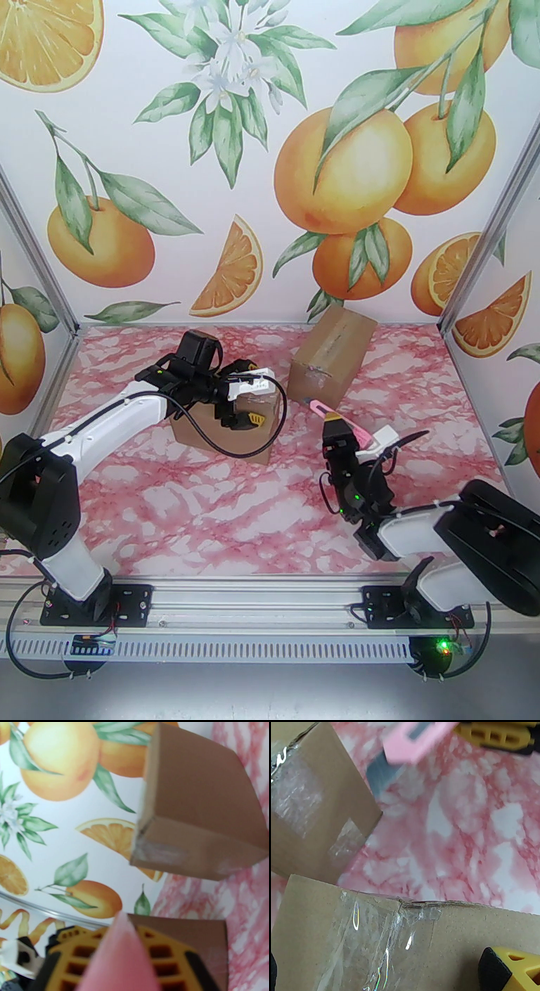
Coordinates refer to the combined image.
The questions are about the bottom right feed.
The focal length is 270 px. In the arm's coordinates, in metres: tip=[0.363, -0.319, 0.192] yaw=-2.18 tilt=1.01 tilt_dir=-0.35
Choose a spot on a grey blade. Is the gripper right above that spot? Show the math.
Grey blade: pixel (380, 774)
Where the gripper would land: (382, 957)
Offset right in the image ≈ 0.005 m
Offset up in the image ≈ 0.095 m
Image right, in the arm's axes = (cos(yaw), sin(yaw)) = (cos(-2.18), sin(-2.18)) = (-0.572, -0.820)
Image up, in the arm's axes = (-sin(yaw), cos(yaw)) = (0.820, -0.572)
Move = offset right * image right + offset up * image up = 0.005 * (-0.572, -0.820) + 0.095 * (0.820, -0.572) = (0.075, -0.058) m
Goal = tip + move = (0.363, -0.319) + (0.075, -0.058) = (0.438, -0.377) m
Length of the move = sqrt(0.075^2 + (-0.058)^2) = 0.095 m
Lined up (within 0.02 m)? 0.095 >= 0.02, so no
